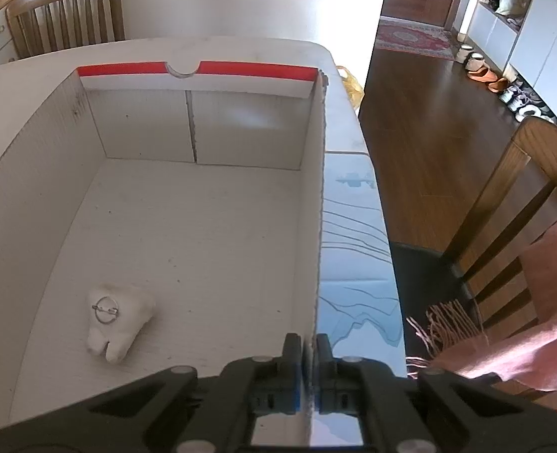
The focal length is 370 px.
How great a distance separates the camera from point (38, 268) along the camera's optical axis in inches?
9.12

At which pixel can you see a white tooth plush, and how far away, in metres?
[114,319], 0.223 metres

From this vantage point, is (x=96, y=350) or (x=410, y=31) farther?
(x=410, y=31)

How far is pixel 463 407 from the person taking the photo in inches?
2.44

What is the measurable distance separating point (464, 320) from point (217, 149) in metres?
0.515

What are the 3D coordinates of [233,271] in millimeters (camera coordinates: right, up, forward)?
(-33, -33, 272)

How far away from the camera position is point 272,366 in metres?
0.098

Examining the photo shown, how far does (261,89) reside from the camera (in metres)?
0.270

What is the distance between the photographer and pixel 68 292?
0.818ft

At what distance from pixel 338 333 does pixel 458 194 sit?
4.386ft

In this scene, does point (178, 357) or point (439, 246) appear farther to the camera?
point (439, 246)

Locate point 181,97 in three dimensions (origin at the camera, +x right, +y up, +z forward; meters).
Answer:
(-0.079, 0.104, 0.281)

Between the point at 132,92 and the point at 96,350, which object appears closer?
the point at 96,350

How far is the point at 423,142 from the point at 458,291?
1.132 metres

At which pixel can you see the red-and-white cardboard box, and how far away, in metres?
(14, 223), 0.199 metres

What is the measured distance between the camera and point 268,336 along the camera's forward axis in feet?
0.788

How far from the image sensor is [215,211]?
0.305 metres

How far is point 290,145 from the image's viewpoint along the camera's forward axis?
31.4cm

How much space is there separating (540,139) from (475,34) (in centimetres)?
252.7
